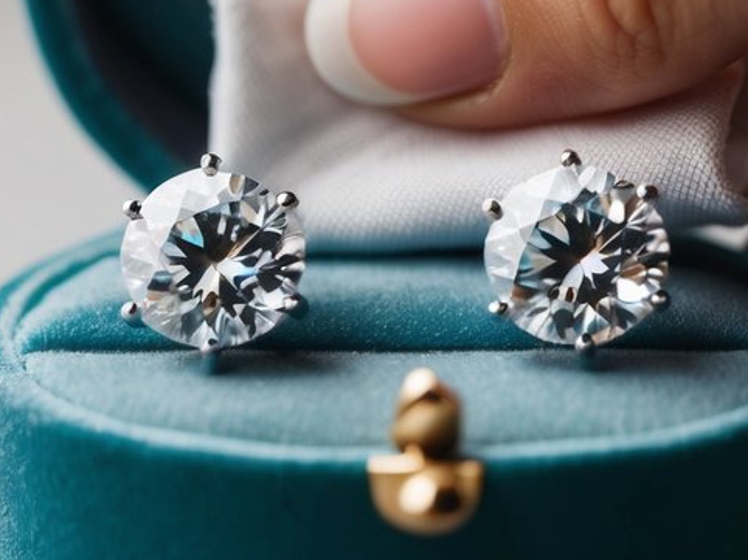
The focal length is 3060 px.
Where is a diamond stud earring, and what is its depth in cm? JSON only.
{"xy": [576, 255], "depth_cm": 22.1}
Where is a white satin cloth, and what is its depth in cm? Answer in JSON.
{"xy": [457, 166], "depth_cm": 24.3}
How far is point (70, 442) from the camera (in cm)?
21.6
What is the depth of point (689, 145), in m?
0.237
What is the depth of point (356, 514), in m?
0.208
